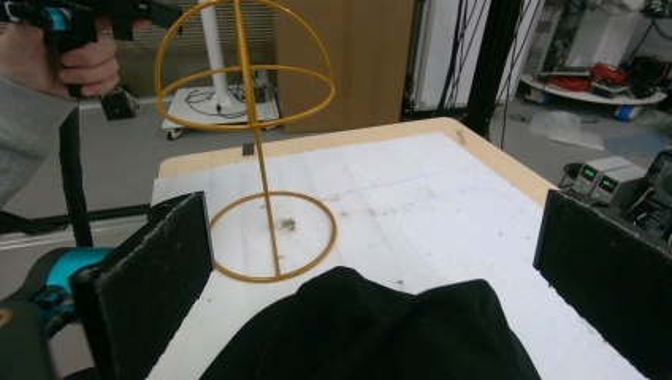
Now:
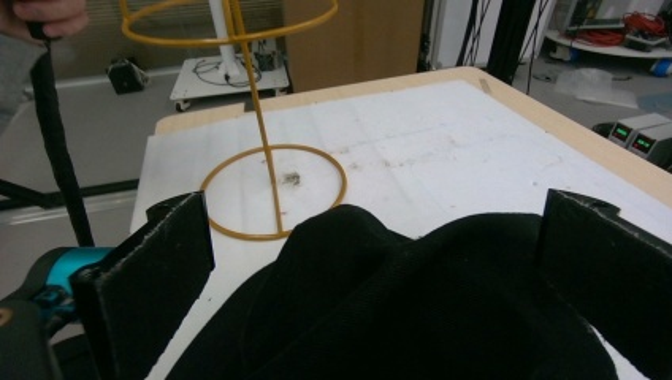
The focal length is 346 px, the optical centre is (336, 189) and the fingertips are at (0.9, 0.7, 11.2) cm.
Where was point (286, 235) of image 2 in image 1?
[283, 278]
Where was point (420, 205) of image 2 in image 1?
[401, 251]
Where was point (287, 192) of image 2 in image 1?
[284, 237]
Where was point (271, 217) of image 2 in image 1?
[270, 261]
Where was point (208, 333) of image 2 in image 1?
[228, 358]
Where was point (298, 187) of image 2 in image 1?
[294, 233]
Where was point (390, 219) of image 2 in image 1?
[375, 264]
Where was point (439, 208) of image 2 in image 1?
[417, 255]
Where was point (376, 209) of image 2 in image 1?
[363, 256]
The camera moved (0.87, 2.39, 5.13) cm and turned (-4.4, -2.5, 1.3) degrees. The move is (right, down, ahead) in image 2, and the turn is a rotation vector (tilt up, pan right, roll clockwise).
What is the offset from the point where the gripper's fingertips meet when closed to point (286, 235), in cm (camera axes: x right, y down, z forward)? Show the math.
Match in image 1: (283, 278)
Lens distortion: small
Without the rotation = (283, 278) rotated by (4.4, 2.5, -1.3) degrees = (301, 251)
Shift in y = 251 - 235 = 16 px
Pixels from centre = 251 - 189 = 62 px
Depth = (focal length * move down - pixels from centre * move ahead) / shift = (346 * 2.39 - 62 * 5.13) / 16 = (826.94 - 318.06) / 16 = 508.88 / 16 = 31.8 cm
Right of the camera = (x - centre x) * depth / focal length = (286 - 336) * 31.8 / 346 = -4.6 cm
Down from the camera = (y - centre y) * depth / focal length = (235 - 189) * 31.8 / 346 = 4.2 cm
Offset = (right, down, depth) - fingertips = (-4.6, 4.2, 31.8) - (0.9, 0.7, 11.2) = (-5.5, 3.5, 20.6) cm
Between the fingers? no
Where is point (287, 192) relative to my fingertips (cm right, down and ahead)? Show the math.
Match in image 1: (284, 237)
Lens distortion: small
Without the rotation = (284, 237) rotated by (4.4, 2.5, -1.3) degrees = (300, 211)
Shift in y = 211 - 192 = 19 px
Pixels from centre = 211 - 189 = 22 px
Depth = (focal length * move down - pixels from centre * move ahead) / shift = (346 * 2.39 - 22 * 5.13) / 19 = (826.94 - 112.86) / 19 = 714.08 / 19 = 37.6 cm
Right of the camera = (x - centre x) * depth / focal length = (287 - 336) * 37.6 / 346 = -5.3 cm
Down from the camera = (y - centre y) * depth / focal length = (192 - 189) * 37.6 / 346 = 0.3 cm
Offset = (right, down, depth) - fingertips = (-5.3, 0.3, 37.6) - (0.9, 0.7, 11.2) = (-6.2, -0.4, 26.4) cm
Between the fingers? no
